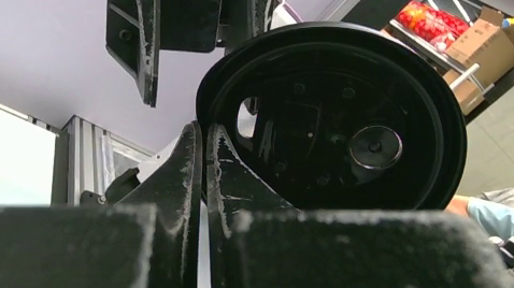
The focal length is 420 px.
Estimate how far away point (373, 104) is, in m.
0.149
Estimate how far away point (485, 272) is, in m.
0.031
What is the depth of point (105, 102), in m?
0.900
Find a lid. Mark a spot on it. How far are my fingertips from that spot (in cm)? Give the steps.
Where the fingertips would meet: at (203, 132), depth: about 14.9 cm
Lid: at (334, 117), depth: about 15.4 cm
Forward = object depth - fingertip depth = 15.4 - 14.9 = 0.5 cm
Right of the fingertips: about 4.8 cm
Down from the fingertips: about -0.5 cm
Distance = sqrt(forward^2 + right^2 + down^2) = sqrt(0.5^2 + 4.8^2 + (-0.5)^2) = 4.9 cm
